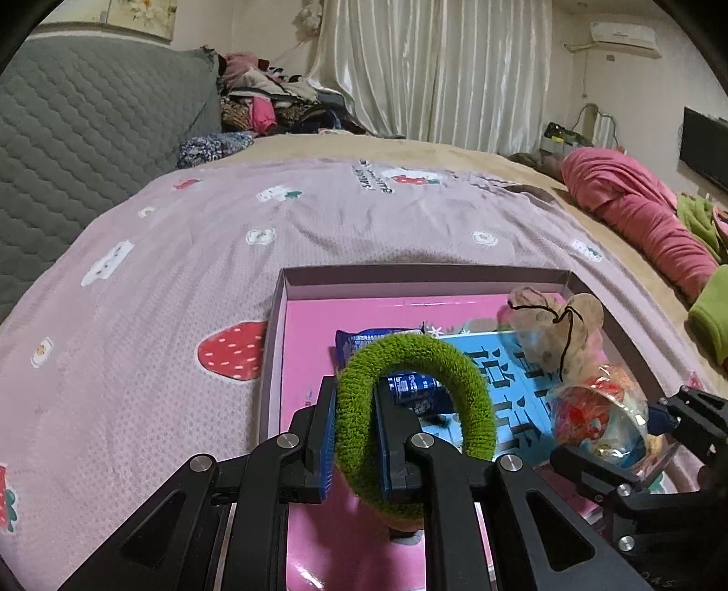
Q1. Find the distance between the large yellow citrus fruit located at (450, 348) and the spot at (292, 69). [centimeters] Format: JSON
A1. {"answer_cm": null}

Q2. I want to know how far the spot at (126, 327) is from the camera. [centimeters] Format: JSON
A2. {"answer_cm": 18.0}

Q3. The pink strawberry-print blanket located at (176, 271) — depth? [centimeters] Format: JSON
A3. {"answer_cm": 24.4}

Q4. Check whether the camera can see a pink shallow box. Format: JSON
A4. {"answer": true}

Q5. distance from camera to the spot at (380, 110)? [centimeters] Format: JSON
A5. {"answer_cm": 200.5}

